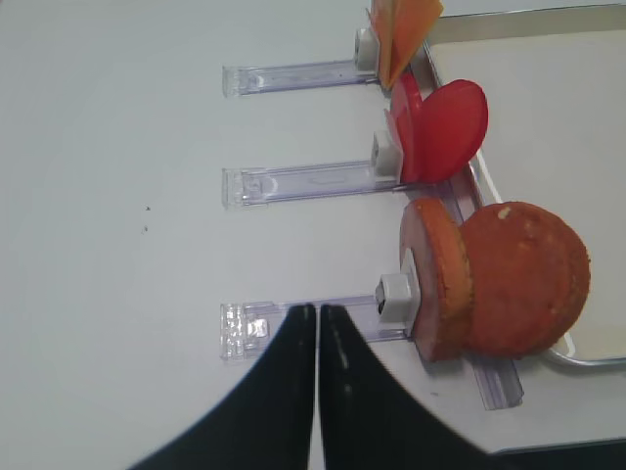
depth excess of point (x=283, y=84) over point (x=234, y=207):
86 mm
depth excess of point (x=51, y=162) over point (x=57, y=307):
85 mm
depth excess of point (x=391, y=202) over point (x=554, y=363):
80 mm
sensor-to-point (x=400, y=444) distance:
63 mm
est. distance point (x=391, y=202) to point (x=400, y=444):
338 mm
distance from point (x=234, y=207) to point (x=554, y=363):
258 mm
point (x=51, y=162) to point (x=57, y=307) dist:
151 mm
